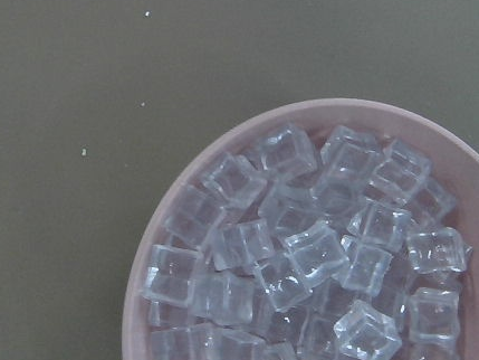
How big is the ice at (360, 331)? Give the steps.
Physical span: about 3.3 cm
Edge pixels: (341, 319), (393, 353)
Span in pixels = sqrt((393 - 341)^2 + (353 - 319)^2) = 62 px
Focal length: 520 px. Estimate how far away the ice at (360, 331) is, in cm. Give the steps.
Depth = focal length * physical span / span in pixels = 520 * 3.3 / 62 = 27.7 cm
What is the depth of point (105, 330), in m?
0.29
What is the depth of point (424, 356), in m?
0.26
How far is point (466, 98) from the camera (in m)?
0.36
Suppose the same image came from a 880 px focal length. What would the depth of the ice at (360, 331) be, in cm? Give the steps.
Depth = focal length * physical span / span in pixels = 880 * 3.3 / 62 = 46.8 cm
